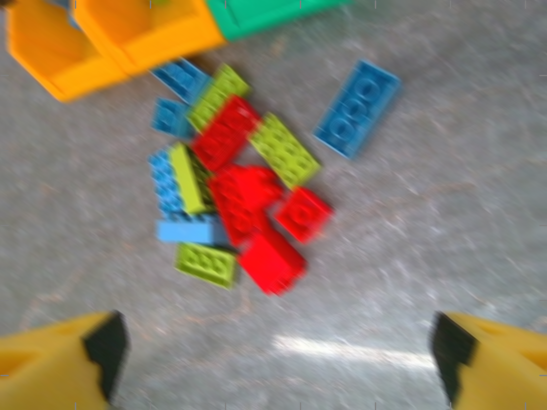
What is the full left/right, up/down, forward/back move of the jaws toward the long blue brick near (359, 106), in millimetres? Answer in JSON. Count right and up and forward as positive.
{"right_mm": 60, "up_mm": 29, "forward_mm": 182}

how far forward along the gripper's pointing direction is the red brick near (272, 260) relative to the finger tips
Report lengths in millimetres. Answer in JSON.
{"value_mm": 144}

